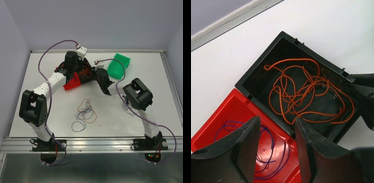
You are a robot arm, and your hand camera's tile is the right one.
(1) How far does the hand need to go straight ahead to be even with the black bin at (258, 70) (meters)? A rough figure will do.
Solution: ~0.13 m
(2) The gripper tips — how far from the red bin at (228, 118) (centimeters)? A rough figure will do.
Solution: ~17 cm
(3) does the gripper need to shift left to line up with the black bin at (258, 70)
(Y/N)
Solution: Y
